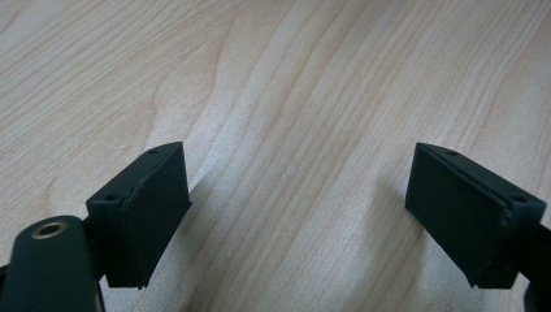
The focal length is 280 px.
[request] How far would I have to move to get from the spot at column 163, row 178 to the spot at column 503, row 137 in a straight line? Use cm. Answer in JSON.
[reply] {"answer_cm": 13.1}
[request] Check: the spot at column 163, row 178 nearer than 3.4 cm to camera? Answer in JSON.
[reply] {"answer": false}
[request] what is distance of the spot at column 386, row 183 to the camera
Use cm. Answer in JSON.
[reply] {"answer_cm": 10.5}
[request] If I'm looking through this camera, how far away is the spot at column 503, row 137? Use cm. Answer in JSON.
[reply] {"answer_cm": 11.5}
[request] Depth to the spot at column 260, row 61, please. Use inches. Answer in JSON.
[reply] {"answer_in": 5.2}
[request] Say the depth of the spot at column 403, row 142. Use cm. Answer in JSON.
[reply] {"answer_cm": 11.3}
